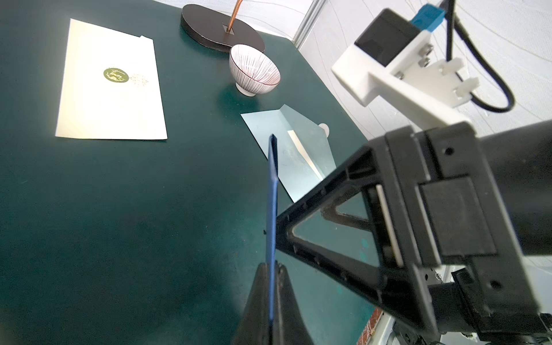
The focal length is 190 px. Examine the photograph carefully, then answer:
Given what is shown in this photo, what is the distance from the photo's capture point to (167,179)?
0.25 meters

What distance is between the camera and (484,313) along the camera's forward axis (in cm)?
7.4

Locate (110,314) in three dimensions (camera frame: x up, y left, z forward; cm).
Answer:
(-11.9, 14.0, 16.6)

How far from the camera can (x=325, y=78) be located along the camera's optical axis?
705 mm

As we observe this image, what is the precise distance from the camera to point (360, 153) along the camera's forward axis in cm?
8.2

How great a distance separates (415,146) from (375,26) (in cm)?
8.5

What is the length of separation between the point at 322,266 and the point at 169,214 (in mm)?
196

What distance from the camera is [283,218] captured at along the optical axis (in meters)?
0.11

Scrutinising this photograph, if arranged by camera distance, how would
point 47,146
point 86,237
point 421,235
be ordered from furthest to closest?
point 47,146 → point 86,237 → point 421,235

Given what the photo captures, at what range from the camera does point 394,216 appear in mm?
70

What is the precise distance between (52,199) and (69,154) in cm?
5.0

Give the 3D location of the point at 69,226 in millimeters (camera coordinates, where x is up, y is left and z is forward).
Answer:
(-53, 192, 181)

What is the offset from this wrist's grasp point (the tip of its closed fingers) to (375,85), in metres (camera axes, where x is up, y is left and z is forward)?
(0.099, -0.064, 0.027)

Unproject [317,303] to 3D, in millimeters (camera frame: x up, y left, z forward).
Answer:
(-171, -60, 258)

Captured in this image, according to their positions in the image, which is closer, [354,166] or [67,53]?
[354,166]

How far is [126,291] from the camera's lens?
0.582ft

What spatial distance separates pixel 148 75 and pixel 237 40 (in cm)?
25.2

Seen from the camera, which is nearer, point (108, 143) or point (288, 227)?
point (288, 227)

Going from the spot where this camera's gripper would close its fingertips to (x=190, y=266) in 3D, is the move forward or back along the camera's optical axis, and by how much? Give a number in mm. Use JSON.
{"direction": "forward", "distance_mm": 115}

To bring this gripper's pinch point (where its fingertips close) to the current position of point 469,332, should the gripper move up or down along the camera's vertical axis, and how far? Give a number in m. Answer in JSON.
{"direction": "down", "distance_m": 0.021}

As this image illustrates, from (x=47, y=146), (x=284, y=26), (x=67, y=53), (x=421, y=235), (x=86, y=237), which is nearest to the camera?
(x=421, y=235)

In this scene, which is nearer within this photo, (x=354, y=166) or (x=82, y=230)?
(x=354, y=166)

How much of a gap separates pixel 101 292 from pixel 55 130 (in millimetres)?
175

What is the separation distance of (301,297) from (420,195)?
23.6 cm

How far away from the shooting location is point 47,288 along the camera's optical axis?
0.513 feet

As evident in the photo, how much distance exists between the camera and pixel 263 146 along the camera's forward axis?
1.179ft

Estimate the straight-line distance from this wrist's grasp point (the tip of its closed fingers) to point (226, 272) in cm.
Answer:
15.5
